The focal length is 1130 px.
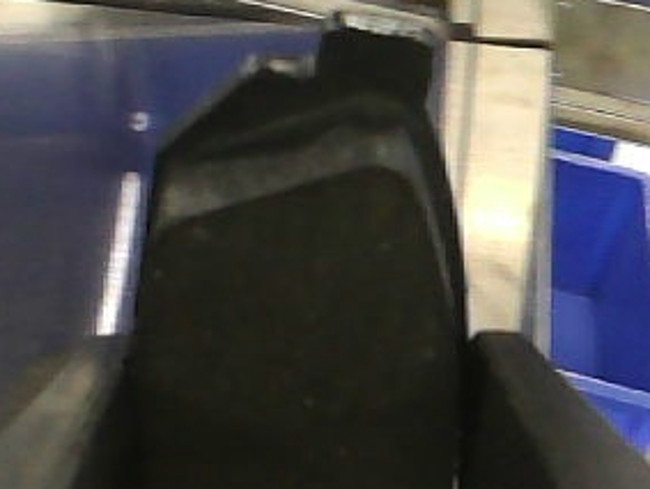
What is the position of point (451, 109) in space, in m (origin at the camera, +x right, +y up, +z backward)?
(0.067, 0.071, -0.596)

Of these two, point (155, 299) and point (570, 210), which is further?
point (570, 210)

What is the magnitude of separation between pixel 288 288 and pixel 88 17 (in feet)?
1.945

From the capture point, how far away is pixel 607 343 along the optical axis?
123.7 centimetres

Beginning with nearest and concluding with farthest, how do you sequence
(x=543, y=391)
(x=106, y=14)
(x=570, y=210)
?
1. (x=543, y=391)
2. (x=106, y=14)
3. (x=570, y=210)

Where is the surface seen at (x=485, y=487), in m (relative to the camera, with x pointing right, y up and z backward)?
(0.015, -0.023, -0.112)

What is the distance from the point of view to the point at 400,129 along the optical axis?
0.371ft

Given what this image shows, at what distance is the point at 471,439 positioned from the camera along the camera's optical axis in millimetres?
118

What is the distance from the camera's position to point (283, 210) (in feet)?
0.361

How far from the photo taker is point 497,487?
0.108m

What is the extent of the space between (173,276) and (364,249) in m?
0.019

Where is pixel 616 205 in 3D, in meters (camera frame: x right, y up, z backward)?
(0.325, 0.044, -1.277)

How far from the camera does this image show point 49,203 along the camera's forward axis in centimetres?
52.8

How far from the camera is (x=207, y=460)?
119 mm

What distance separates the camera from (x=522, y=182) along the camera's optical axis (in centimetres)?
54.8

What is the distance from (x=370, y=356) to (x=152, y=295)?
0.023m

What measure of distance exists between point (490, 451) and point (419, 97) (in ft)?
0.118

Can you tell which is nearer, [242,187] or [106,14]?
[242,187]

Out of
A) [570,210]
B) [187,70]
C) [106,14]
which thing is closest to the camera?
[187,70]

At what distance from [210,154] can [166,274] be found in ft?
0.041

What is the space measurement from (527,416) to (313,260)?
25 millimetres

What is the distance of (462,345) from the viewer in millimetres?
120

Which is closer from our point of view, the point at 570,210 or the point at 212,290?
the point at 212,290
